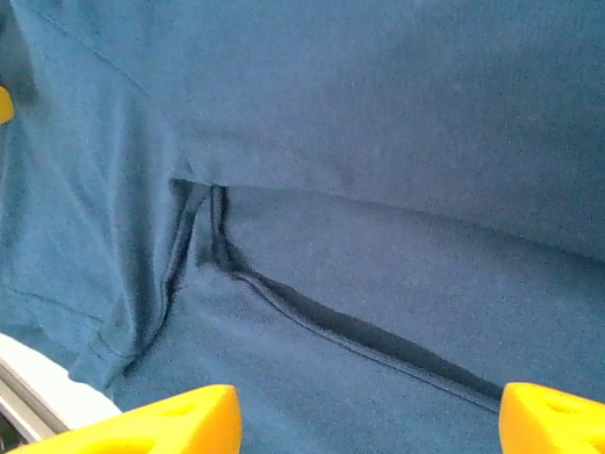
Operator: Determine, in the wrist camera frame, whether the TCP must shift up or down to point straight at the navy cloth at (365, 193).
a. down
b. up
Robot: b
